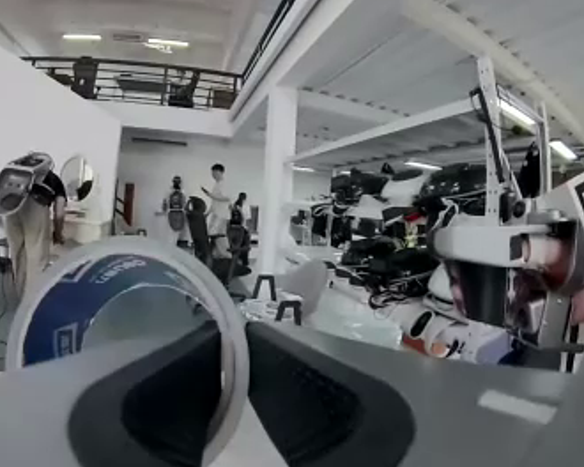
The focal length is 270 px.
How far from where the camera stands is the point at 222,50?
6.972m

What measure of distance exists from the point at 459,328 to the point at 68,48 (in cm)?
1052.9

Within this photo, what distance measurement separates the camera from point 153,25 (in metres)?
5.618

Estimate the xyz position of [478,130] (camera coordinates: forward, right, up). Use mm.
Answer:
(1157, 928, 462)

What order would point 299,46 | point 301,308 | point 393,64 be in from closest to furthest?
point 301,308 < point 299,46 < point 393,64

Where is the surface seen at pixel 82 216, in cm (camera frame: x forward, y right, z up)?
(270.2, -259.9, 13.8)

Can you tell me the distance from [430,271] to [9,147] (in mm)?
4575

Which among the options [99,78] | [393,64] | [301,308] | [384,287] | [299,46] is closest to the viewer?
[384,287]

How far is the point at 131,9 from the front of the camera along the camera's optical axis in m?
4.809

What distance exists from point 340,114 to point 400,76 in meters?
0.979

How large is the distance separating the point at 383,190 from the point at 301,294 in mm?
816

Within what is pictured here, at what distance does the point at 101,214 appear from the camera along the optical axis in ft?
9.387

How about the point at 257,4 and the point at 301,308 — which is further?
the point at 257,4

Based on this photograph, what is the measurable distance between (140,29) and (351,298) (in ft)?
28.871

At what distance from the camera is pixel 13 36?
3244 millimetres

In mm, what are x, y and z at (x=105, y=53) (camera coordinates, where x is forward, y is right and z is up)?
(5810, -5647, 5555)

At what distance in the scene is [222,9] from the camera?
5395 mm

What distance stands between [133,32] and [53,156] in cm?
608.7

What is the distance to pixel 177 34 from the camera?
6169 mm

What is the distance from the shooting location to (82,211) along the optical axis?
2.717 metres

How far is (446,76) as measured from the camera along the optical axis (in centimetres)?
261.5

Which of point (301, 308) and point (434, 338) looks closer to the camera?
point (434, 338)
